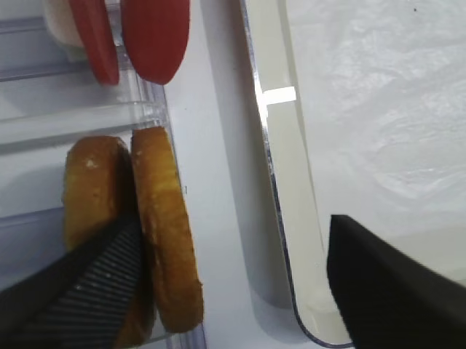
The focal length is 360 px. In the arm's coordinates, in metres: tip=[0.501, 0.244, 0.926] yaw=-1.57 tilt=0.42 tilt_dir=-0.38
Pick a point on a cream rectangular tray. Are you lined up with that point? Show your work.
Cream rectangular tray: pixel (280, 153)
Where the gripper would land: (205, 203)
Offset right in the picture ≈ 0.050 m
Offset up in the picture ≈ 0.032 m
Picture right, in the arm's axes = (cos(yaw), sin(yaw)) = (cos(-1.57), sin(-1.57)) = (0.001, -1.000)
Picture up, in the arm's axes = (-sin(yaw), cos(yaw)) = (1.000, 0.001)
Move = offset right × picture right + offset up × picture up = 0.050 × (0.001, -1.000) + 0.032 × (1.000, 0.001) = (0.032, -0.050) m
New position = tip + move = (0.501, 0.244) + (0.032, -0.050) = (0.533, 0.194) m
Distance to move = √(0.032² + (-0.050)²) = 0.059 m
Lined up (within 0.02 m)? 0.059 ≥ 0.02, so no
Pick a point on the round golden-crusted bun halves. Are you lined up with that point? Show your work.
Round golden-crusted bun halves: pixel (163, 233)
Where the gripper would land: (205, 203)
Offset right in the picture ≈ -0.024 m
Offset up in the picture ≈ 0.002 m
Picture right, in the arm's axes = (cos(yaw), sin(yaw)) = (cos(-1.57), sin(-1.57)) = (0.001, -1.000)
Picture up, in the arm's axes = (-sin(yaw), cos(yaw)) = (1.000, 0.001)
Move = offset right × picture right + offset up × picture up = -0.024 × (0.001, -1.000) + 0.002 × (1.000, 0.001) = (0.002, 0.024) m
New position = tip + move = (0.501, 0.244) + (0.002, 0.024) = (0.503, 0.268) m
Distance to move = √(0.002² + 0.024²) = 0.024 m
Lined up (within 0.02 m)? 0.024 ≥ 0.02, so no
